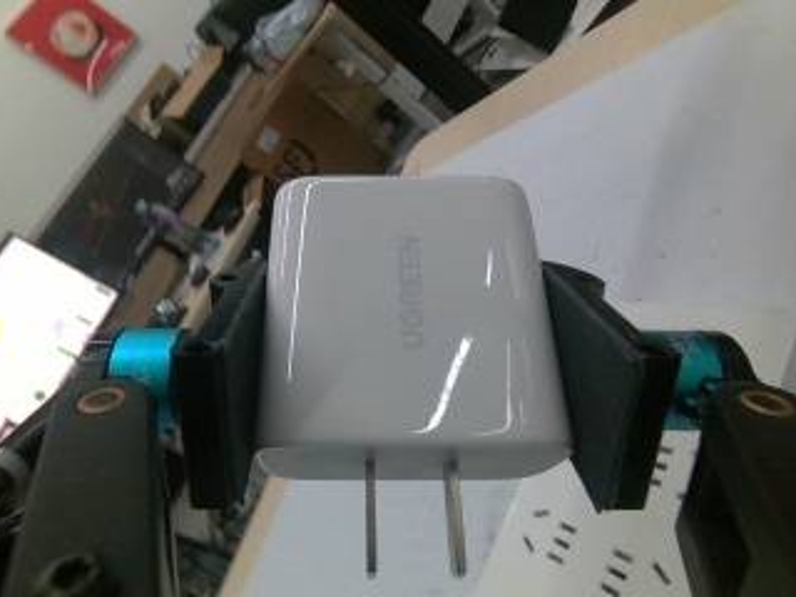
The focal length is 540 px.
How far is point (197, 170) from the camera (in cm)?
186.1
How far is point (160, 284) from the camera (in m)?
2.010
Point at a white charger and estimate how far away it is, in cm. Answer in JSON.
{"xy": [414, 381], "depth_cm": 8.6}
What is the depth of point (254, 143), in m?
2.512
